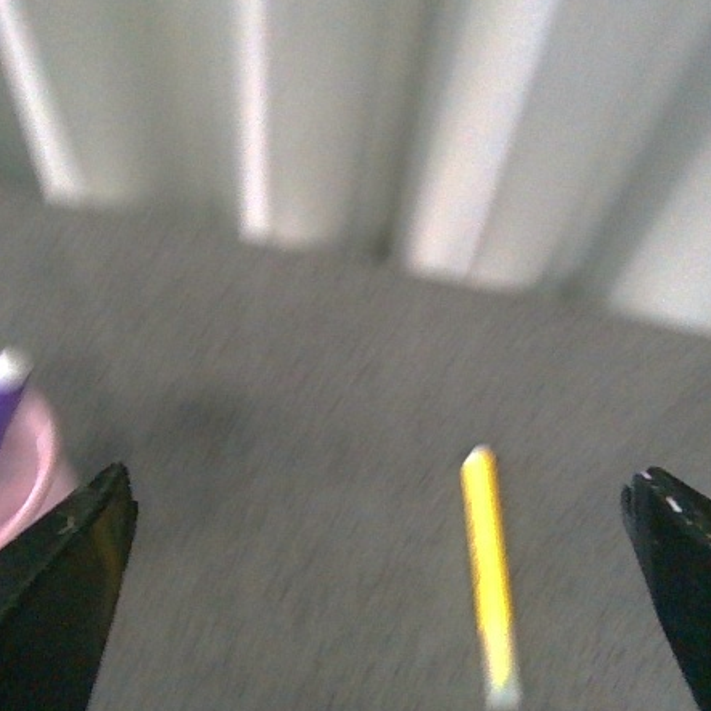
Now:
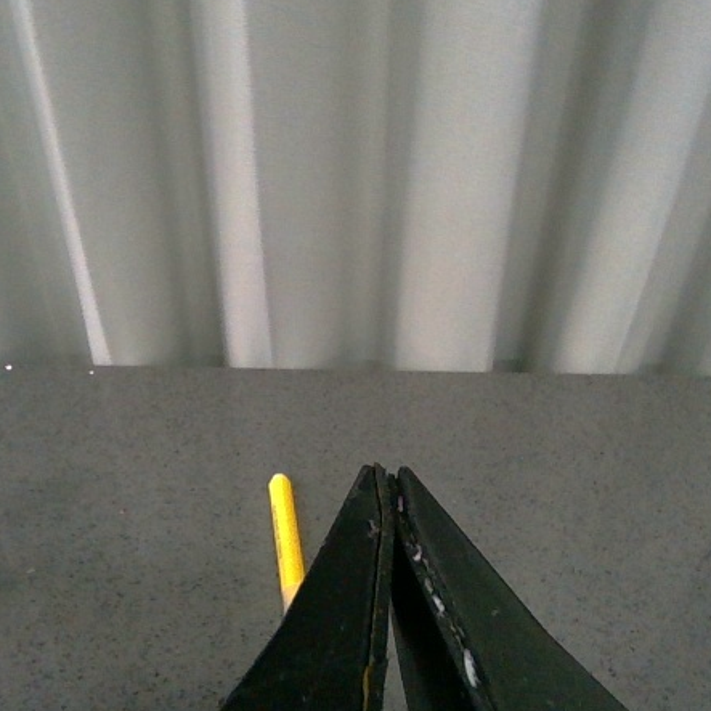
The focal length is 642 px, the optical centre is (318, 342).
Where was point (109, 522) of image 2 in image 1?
[271, 475]
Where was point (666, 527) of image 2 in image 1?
out of view
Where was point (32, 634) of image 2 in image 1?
[190, 619]
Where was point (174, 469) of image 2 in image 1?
[345, 410]
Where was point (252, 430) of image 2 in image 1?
[439, 369]
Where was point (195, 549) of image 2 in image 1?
[375, 535]
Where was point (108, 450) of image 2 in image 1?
[264, 367]
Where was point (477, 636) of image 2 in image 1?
on the gripper
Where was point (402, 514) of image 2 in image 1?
on the gripper
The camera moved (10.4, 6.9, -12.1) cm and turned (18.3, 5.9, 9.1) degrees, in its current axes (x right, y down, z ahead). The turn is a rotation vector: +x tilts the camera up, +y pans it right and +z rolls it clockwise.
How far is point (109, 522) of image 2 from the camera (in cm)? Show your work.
Match in image 1: (271, 475)
Lens distortion: small
Without the rotation = (271, 475) rotated by (-18.3, -5.9, -9.1) degrees = (236, 728)
Shift in y = 728 - 522 = 206 px
Pixels from centre = 728 - 342 = 386 px
Depth = (focal length × move down - pixels from centre × move ahead) / shift = (642 × 6.9 - 386 × (-12.1)) / 206 = (4429.8 - (-4670.6)) / 206 = 9100.4 / 206 = 44.2 cm
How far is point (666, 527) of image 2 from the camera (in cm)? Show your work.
Match in image 1: out of view, so can't triangulate
Depth ≈ 43.9 cm
